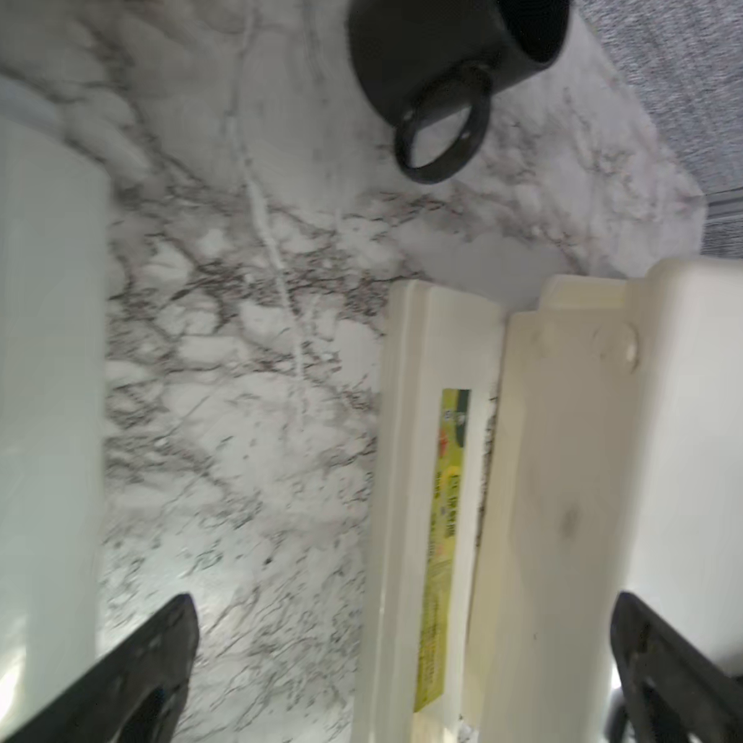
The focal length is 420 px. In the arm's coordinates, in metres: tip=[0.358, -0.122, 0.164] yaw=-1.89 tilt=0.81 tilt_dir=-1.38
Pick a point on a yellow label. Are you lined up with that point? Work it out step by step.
Yellow label: pixel (454, 400)
Going straight down, the gripper lands at: (190, 462)
Error right in the picture ≈ 0.163 m
Error up in the picture ≈ 0.015 m
Picture right, in the arm's axes = (cos(yaw), sin(yaw)) = (cos(-1.89), sin(-1.89)) = (-0.314, -0.949)
Picture up, in the arm's axes = (-sin(yaw), cos(yaw)) = (0.949, -0.314)
Move = error right × picture right + error up × picture up = 0.163 × (-0.314, -0.949) + 0.015 × (0.949, -0.314) = (-0.037, -0.159) m
Goal = tip + move = (0.358, -0.122) + (-0.037, -0.159) = (0.321, -0.281) m
Length of the move = √((-0.037)² + (-0.159)²) = 0.163 m
Lined up (within 0.02 m)? 0.163 ≥ 0.02, so no
